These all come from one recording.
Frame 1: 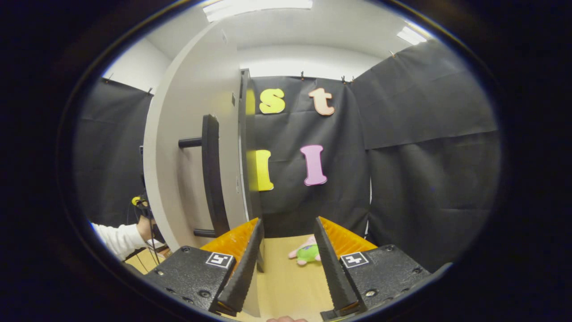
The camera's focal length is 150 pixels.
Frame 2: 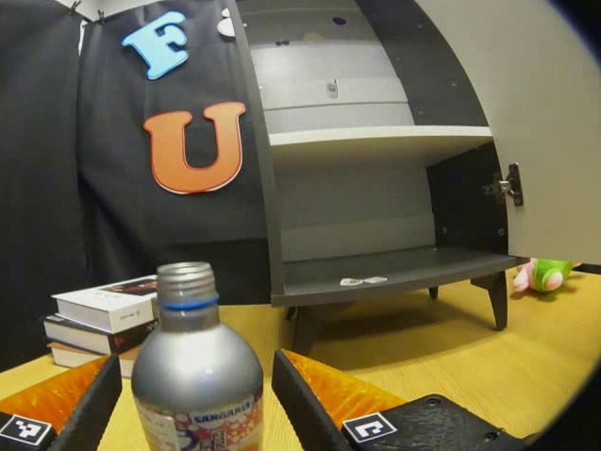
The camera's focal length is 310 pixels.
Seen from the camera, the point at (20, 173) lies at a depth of 55.0 cm.
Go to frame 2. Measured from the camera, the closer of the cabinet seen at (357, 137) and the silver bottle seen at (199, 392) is the silver bottle.
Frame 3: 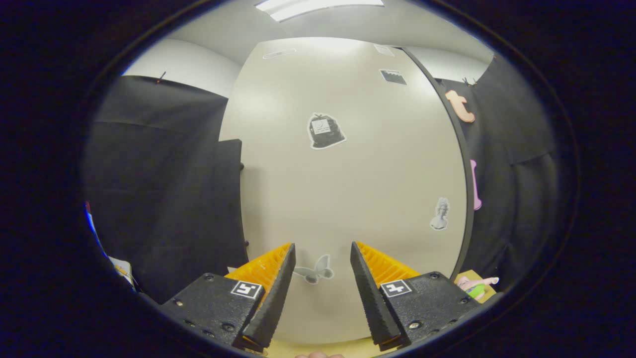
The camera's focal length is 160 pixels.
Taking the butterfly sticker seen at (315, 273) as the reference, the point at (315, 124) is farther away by 2.9 cm.
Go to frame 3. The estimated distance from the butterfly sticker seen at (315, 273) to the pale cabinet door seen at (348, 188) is 13.0 cm.
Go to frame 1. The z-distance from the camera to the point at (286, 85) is 107.1 cm.
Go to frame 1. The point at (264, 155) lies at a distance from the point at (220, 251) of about 97.0 cm.
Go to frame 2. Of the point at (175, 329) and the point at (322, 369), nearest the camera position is the point at (175, 329).
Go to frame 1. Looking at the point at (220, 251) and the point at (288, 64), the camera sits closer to the point at (220, 251).
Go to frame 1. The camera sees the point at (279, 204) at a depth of 101.6 cm.
